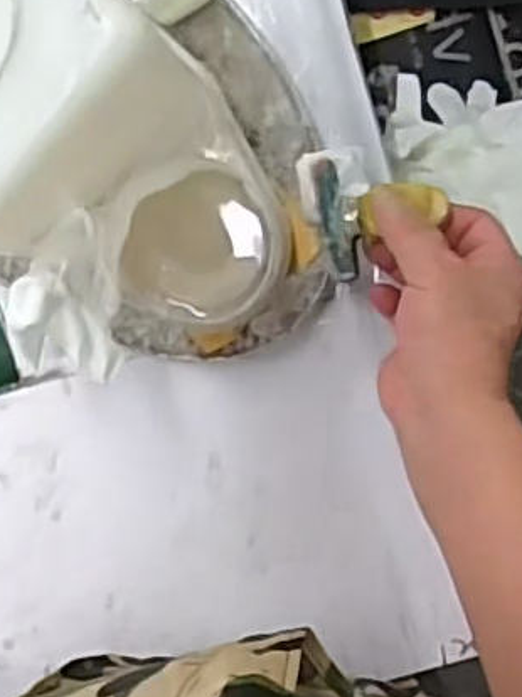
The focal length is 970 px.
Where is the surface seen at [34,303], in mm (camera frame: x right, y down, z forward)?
(-105, -20, 468)

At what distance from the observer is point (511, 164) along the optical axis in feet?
2.140

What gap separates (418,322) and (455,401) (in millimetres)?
43

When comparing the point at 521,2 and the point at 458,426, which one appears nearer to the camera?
the point at 458,426

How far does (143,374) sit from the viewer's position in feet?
1.983

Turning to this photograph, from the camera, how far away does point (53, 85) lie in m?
0.424

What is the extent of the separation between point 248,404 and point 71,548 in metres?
0.145

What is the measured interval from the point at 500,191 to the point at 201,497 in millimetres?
287

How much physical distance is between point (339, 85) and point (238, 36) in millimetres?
65

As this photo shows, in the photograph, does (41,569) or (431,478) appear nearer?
(431,478)

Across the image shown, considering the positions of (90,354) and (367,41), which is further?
(367,41)

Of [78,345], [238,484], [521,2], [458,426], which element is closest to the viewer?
[458,426]

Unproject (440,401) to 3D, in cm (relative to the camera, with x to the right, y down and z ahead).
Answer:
(8.4, 2.5, 45.0)

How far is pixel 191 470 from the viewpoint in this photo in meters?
0.606

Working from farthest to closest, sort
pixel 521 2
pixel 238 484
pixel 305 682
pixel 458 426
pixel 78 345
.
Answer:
pixel 521 2, pixel 238 484, pixel 78 345, pixel 458 426, pixel 305 682

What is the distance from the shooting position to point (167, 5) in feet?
1.827

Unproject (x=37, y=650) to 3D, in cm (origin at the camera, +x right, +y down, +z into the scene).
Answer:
(-14.2, 19.3, 62.2)

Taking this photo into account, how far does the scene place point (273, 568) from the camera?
0.609 meters

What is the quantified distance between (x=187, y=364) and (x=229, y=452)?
0.198 feet

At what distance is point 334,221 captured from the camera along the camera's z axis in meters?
0.530

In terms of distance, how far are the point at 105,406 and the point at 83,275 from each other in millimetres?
124

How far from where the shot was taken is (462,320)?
1.481 ft

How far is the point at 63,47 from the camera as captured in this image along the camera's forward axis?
0.420 m
